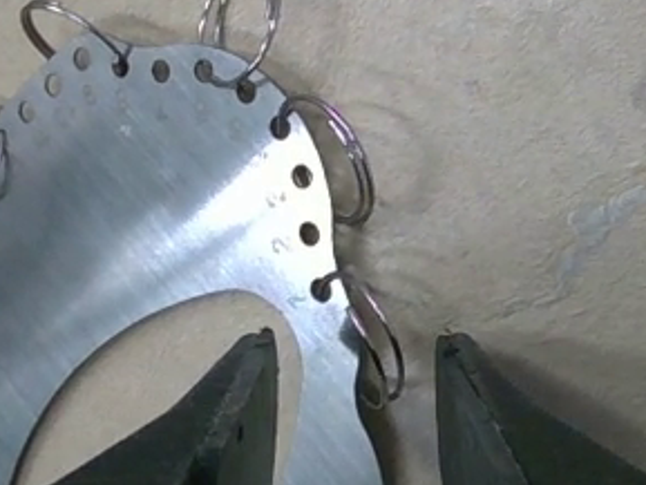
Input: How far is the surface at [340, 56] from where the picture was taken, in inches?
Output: 6.4
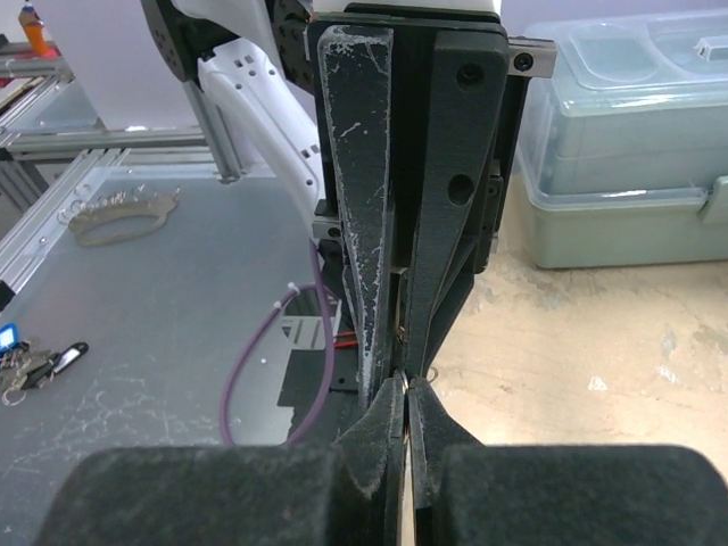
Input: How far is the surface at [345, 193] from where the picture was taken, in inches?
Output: 6.1
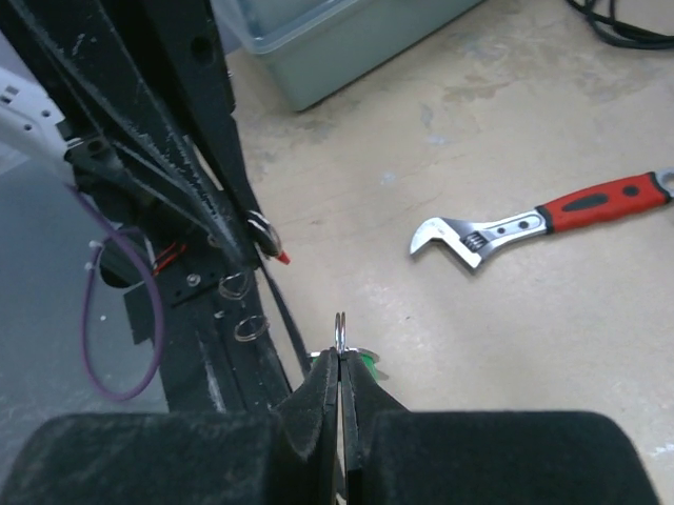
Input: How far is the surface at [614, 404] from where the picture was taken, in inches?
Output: 13.3
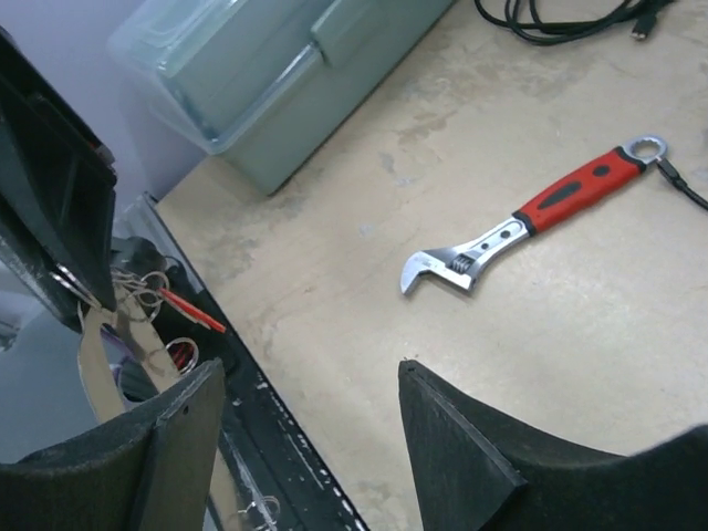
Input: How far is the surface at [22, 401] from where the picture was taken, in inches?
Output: 24.1
